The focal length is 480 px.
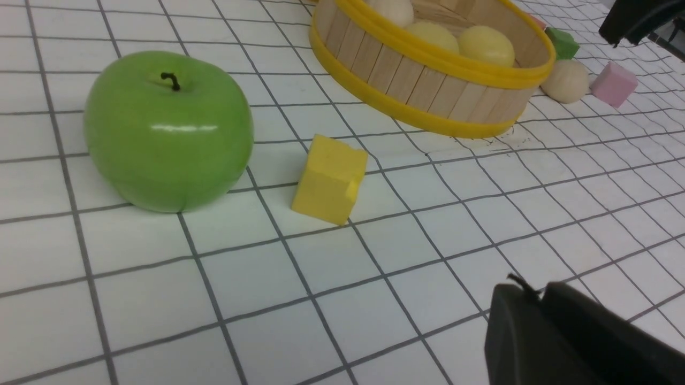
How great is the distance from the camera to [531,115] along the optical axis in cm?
47.4

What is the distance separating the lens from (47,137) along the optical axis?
26.0 centimetres

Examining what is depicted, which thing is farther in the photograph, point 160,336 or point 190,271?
point 190,271

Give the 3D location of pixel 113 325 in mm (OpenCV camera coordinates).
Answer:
(-97, 54, 204)

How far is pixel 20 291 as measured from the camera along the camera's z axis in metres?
0.201

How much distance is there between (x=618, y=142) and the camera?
49.6 centimetres

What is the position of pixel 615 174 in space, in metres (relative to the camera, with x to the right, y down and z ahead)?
(0.248, -0.023, 0.446)

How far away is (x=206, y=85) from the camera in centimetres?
23.0

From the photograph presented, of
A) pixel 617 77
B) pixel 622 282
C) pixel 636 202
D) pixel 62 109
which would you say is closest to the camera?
pixel 62 109

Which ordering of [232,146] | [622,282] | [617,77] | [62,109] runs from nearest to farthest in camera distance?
[232,146], [62,109], [622,282], [617,77]

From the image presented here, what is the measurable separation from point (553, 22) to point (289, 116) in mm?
542

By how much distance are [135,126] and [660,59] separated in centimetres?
83.0

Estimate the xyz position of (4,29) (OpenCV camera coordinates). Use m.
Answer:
(-0.217, -0.108, 0.307)

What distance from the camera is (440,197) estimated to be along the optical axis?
33.8 centimetres

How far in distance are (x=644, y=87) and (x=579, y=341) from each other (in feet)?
2.224

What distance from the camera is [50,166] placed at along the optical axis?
0.814 feet

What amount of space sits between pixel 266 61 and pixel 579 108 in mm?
344

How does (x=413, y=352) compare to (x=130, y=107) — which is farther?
(x=413, y=352)

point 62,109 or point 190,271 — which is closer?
point 190,271

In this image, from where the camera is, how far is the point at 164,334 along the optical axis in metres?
0.209

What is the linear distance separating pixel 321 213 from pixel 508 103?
0.204m

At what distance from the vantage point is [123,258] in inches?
8.92

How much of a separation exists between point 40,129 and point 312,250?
161mm
